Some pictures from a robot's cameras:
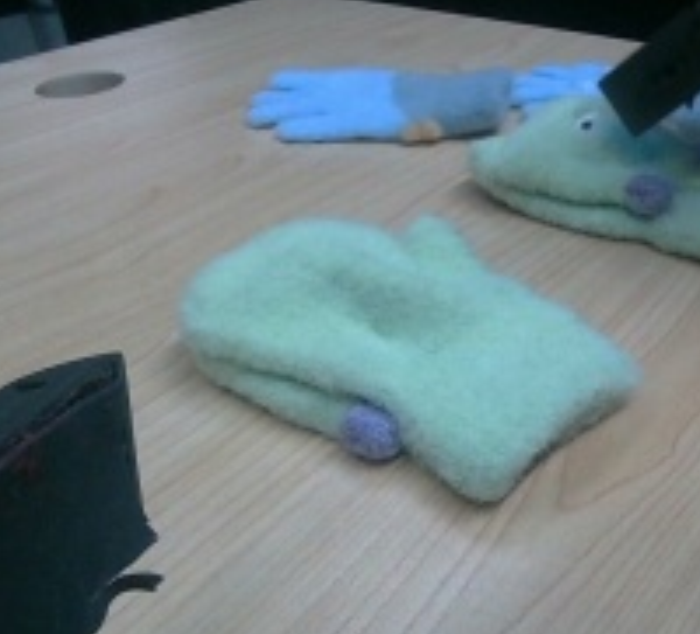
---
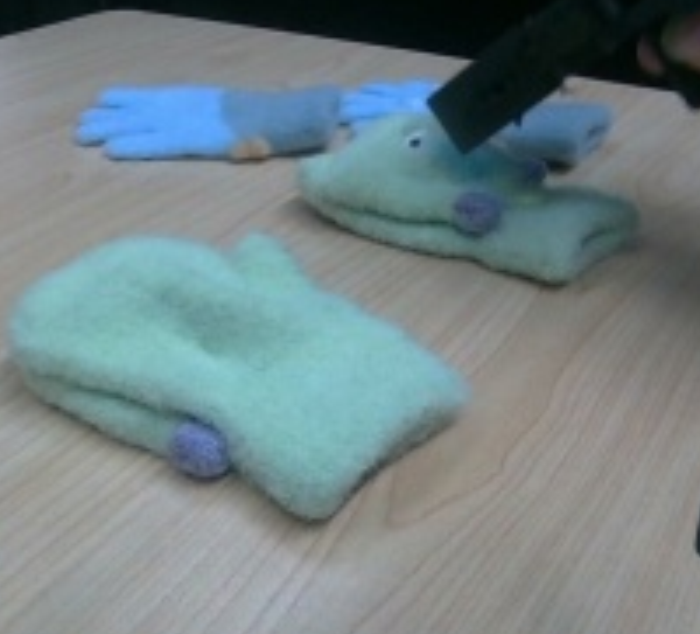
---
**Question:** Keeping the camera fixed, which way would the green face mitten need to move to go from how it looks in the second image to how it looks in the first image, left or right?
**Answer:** Right.

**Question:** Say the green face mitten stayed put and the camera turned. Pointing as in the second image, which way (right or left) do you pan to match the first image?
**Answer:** Left.

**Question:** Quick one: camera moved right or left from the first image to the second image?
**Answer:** Right.

